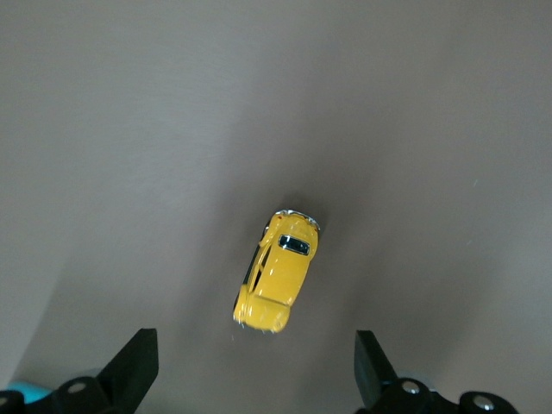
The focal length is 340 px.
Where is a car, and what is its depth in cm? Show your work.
Pixel: (278, 272)
Opposite edges: (254, 328), (301, 213)
Apparent size = √((301 − 254)² + (328 − 213)²) = 124 px
Real size ≈ 9.9 cm
Depth = focal length × real size ÷ apparent size = 340 × 9.9 ÷ 124 = 27.1 cm
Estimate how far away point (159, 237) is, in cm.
28.2
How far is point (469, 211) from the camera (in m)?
0.313
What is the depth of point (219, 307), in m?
0.300
